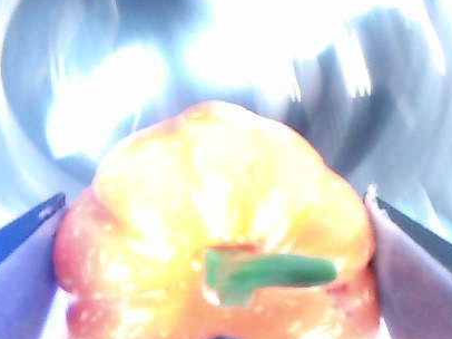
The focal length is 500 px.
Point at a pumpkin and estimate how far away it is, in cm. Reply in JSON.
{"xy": [217, 268], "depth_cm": 9.3}
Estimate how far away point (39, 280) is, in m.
0.108
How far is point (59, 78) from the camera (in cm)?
28.4
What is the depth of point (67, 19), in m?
0.281
